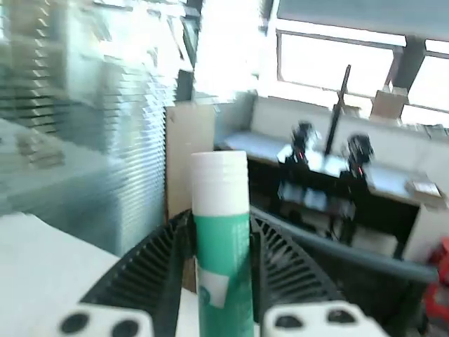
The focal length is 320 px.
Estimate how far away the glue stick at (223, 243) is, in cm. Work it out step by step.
Real size ≈ 2.1 cm
Endpoints: (195, 245), (249, 243)
Size in the image = √((249 - 195)² + (245 - 243)²) = 54 px
Distance = focal length × real size / size in the image = 320 × 2.1 / 54 = 12.4 cm
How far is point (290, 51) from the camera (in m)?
1.727
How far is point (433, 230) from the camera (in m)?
1.514
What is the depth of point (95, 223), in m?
1.027
